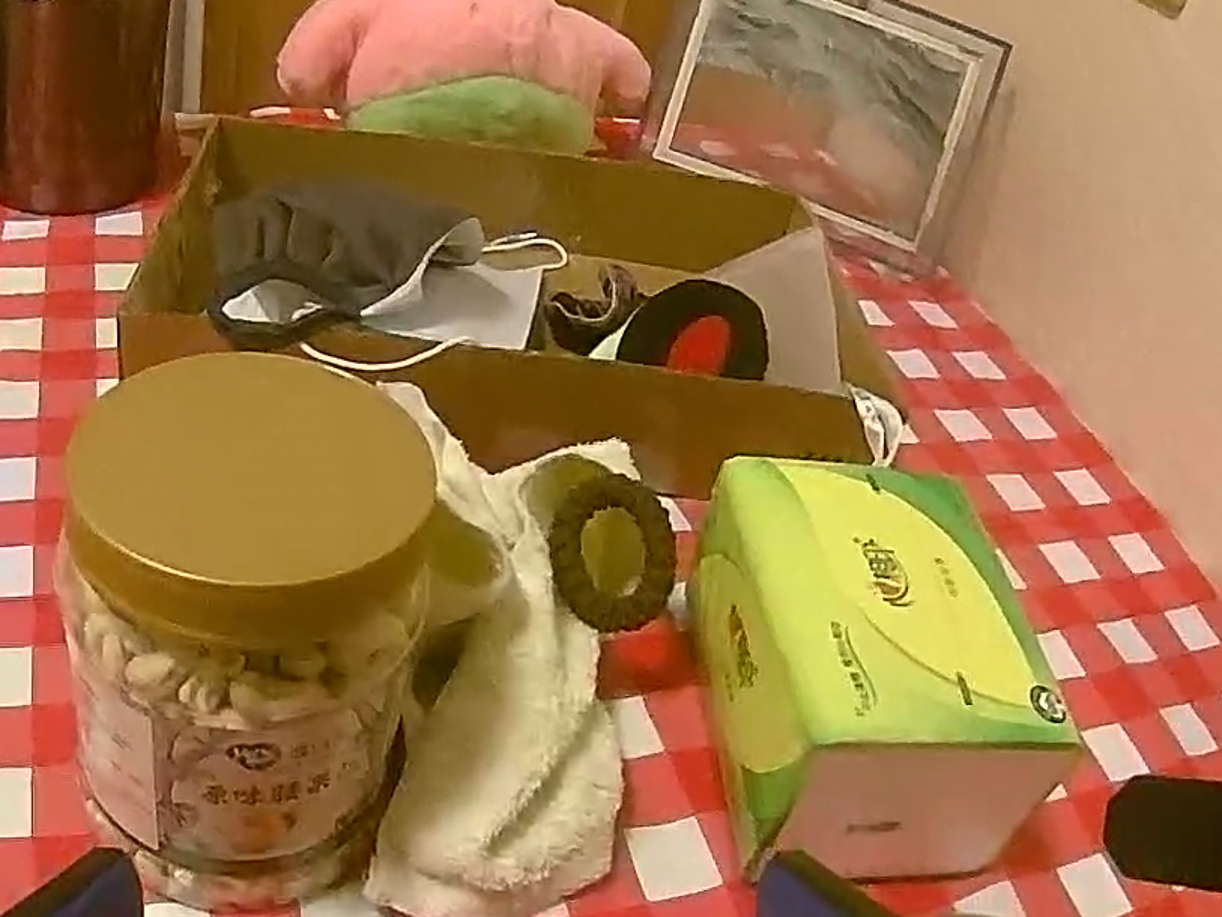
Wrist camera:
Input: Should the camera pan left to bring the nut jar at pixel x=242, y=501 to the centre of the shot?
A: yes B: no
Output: A
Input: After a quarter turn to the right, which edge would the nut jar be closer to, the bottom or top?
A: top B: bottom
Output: A
